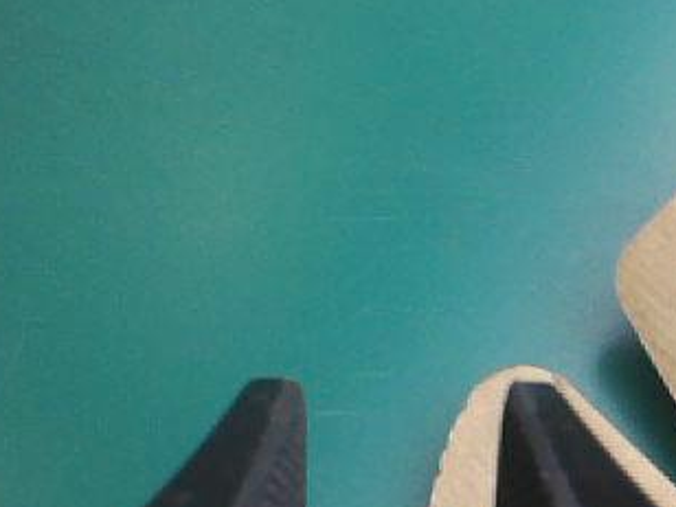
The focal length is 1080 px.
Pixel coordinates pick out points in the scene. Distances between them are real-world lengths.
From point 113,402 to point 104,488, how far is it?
0.030 metres

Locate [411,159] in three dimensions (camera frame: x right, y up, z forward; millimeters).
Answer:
(29, 38, 428)

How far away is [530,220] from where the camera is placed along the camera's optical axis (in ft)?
1.336

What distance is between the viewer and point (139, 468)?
35.9cm

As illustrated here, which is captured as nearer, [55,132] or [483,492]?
[483,492]

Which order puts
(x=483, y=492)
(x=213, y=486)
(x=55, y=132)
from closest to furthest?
(x=213, y=486), (x=483, y=492), (x=55, y=132)

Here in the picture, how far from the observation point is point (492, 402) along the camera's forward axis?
36.0cm

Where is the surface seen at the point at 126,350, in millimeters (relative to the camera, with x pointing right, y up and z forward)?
(-73, -33, 385)

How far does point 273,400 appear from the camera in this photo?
4.45 inches

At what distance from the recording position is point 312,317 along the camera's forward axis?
38.9cm

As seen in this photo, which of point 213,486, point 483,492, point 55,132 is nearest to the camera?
point 213,486

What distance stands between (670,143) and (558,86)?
5.2cm

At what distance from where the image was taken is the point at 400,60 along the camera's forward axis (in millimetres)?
461

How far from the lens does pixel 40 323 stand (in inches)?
15.52

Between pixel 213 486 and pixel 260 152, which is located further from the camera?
pixel 260 152

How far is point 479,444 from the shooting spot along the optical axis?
351 millimetres

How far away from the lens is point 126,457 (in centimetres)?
36.2

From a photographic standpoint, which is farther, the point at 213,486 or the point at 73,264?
the point at 73,264

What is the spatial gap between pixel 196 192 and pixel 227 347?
0.237 feet

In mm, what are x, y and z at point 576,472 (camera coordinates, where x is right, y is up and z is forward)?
(21, -19, 98)

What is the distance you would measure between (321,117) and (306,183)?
3.5cm

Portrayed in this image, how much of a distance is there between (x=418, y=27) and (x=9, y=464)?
0.800ft
